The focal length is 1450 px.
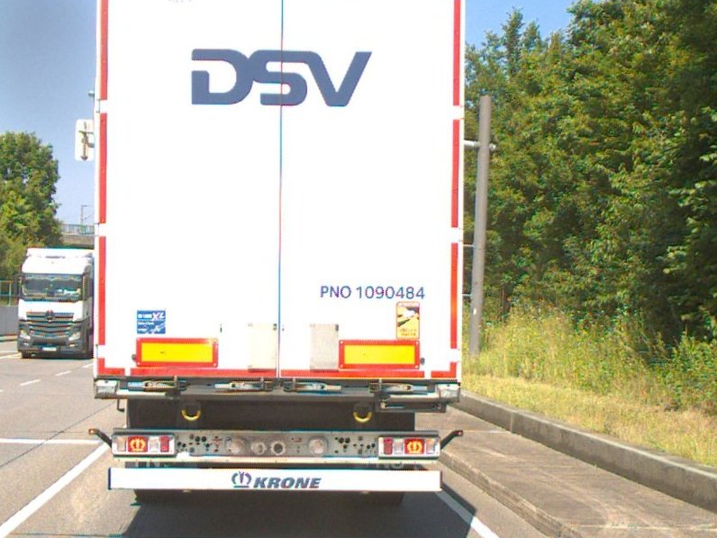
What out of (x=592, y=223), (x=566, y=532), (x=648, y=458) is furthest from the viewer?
(x=592, y=223)

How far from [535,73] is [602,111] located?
10.1 m

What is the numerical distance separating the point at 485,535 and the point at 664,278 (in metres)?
12.5

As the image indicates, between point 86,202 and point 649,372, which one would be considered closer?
point 86,202

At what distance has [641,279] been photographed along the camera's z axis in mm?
23674

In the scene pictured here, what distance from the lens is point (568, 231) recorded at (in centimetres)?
3386

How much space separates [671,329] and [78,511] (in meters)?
13.7

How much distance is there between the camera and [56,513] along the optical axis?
11828mm

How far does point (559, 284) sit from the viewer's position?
1316 inches

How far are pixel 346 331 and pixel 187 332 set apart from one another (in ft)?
3.72

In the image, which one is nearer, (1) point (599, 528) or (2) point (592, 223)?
(1) point (599, 528)

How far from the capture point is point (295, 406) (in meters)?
11.9

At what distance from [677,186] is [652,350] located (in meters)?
3.13

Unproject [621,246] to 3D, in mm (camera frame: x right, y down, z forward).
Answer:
(4775, -379, 26627)

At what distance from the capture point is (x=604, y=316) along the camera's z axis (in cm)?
2821

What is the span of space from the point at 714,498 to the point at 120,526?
4.84 meters

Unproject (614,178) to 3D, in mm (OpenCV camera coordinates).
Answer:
(4840, -1621, 27836)

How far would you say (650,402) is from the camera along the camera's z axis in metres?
20.2

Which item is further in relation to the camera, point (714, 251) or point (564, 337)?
point (564, 337)

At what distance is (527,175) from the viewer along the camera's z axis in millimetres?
38372

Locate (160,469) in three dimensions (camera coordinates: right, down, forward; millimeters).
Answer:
(-1688, 1634, 12286)

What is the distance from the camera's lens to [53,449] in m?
17.7

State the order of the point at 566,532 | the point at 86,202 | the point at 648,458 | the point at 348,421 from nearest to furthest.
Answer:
the point at 86,202 < the point at 566,532 < the point at 348,421 < the point at 648,458
